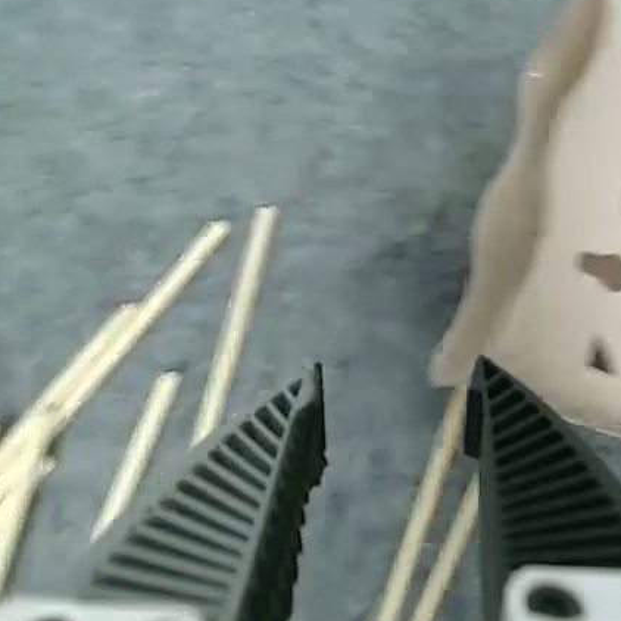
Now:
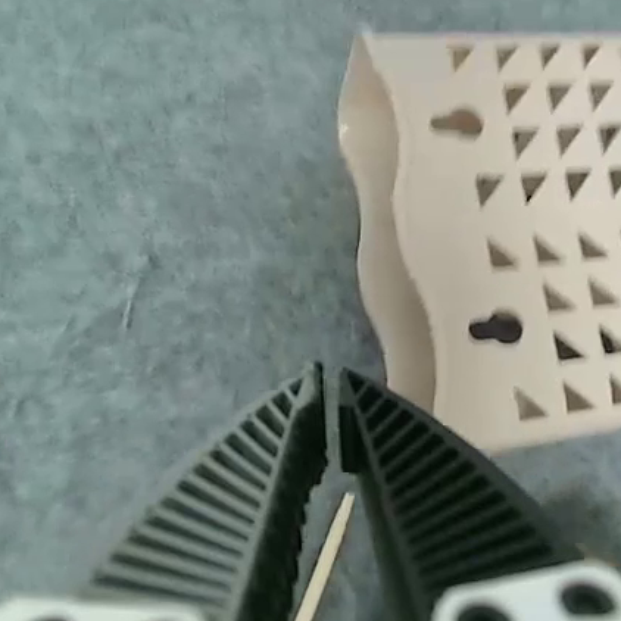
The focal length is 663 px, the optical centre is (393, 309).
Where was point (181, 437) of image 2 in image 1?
[438, 380]
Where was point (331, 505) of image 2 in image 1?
hidden
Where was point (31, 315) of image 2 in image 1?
[324, 232]
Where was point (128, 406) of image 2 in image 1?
[395, 338]
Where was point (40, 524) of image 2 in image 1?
hidden
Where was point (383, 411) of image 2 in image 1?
on the gripper
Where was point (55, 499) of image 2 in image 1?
hidden
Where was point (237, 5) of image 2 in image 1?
out of view
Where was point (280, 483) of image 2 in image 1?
on the gripper
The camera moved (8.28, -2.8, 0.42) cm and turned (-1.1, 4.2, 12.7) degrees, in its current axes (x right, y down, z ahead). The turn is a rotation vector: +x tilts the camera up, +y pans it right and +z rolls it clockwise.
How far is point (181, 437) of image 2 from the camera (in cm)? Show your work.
In image 1: (438, 380)
Lens distortion: small
Without the rotation = (438, 380) rotated by (1.1, -4.2, -12.7) degrees = (403, 361)
Parallax in x = 403 − 181 = 222 px
Pixels from centre = 403 − 393 = 10 px
Depth = (focal length × move right − pixels from centre × move ahead) / parallax = (663 × 8.28 − 10 × 0.42) / 222 = (5489.64 − 4.2) / 222 = 5485.44 / 222 = 24.7 cm
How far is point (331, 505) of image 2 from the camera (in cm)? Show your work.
In image 1: hidden, so can't triangulate
Depth by eye ≈ 25.4 cm
